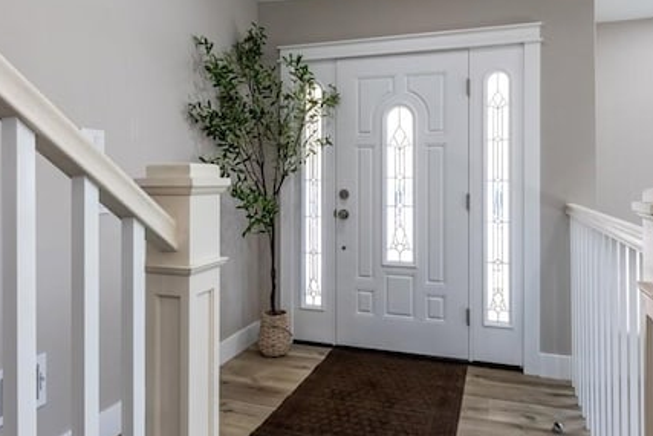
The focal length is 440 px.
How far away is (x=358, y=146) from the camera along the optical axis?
2956 mm

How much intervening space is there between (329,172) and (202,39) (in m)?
1.15

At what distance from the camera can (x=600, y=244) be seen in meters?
1.72

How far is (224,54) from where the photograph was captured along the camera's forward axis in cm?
281

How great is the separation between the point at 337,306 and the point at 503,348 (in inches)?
43.4

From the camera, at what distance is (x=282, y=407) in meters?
2.28

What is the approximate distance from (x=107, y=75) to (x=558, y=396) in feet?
9.00

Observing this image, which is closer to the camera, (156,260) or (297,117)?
(156,260)

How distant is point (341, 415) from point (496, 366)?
110 cm

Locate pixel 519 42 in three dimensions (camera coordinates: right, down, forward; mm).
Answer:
(1159, -1056, 2494)

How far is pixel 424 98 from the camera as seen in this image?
9.10ft

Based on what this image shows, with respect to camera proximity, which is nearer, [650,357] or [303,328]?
[650,357]

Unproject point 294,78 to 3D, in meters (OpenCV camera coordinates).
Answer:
(-0.21, -0.97, 3.02)

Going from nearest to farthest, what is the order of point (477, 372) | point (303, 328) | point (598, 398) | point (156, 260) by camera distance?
1. point (156, 260)
2. point (598, 398)
3. point (477, 372)
4. point (303, 328)

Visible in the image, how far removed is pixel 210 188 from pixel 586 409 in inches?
78.8

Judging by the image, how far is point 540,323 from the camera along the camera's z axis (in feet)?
8.45

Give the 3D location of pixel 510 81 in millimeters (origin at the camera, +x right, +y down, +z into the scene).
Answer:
(1127, -835, 2565)

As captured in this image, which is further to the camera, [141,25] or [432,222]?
[432,222]

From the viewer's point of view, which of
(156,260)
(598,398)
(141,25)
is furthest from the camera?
(141,25)

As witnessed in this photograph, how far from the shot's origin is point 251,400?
238cm

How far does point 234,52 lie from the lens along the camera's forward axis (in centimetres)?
288

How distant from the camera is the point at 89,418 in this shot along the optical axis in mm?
796

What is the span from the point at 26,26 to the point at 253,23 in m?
1.65
